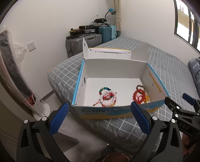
Give the depth of the point at 74,69 relative to the camera. Answer in centimetres.
46.6 centimeters
Tell me how far into the scene the open white cardboard box at 116,69 sits, measured from the camera. Answer in centimetres.
38.2 centimeters
I want to know how far the point at 138,93 is from the camera. Answer in centimetres.
34.4 centimeters
the point at 94,144 further from lens than the point at 143,129
Yes
